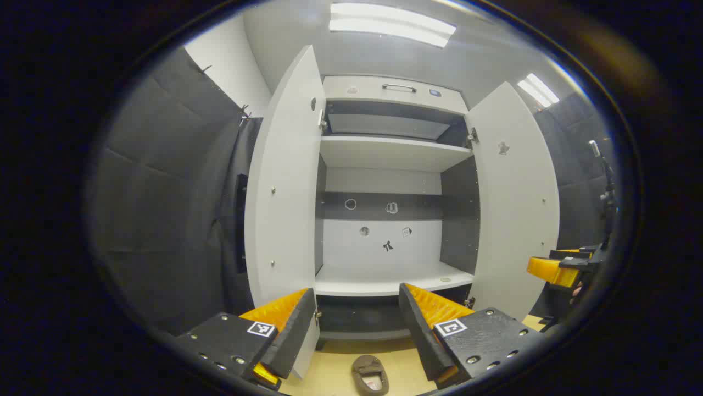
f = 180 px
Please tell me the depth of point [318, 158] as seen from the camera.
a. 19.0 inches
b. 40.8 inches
a.

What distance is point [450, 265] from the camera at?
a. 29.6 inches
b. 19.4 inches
b.

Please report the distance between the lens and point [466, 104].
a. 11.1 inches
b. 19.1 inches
b.

